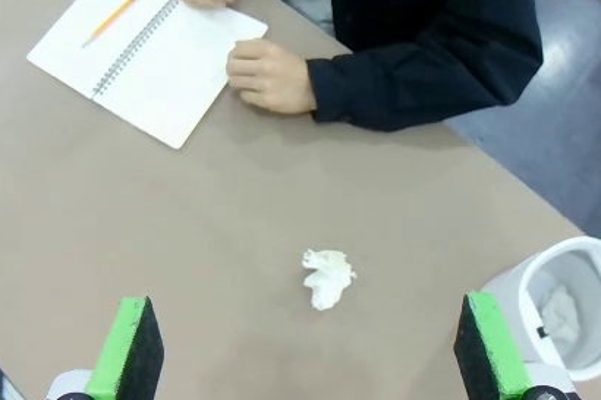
What's the grasp width for the paper at (333, 276)?
Answer: Approx. 5.3 centimeters.
i need the depth for the paper at (333, 276)
Answer: Approx. 58.0 centimeters.
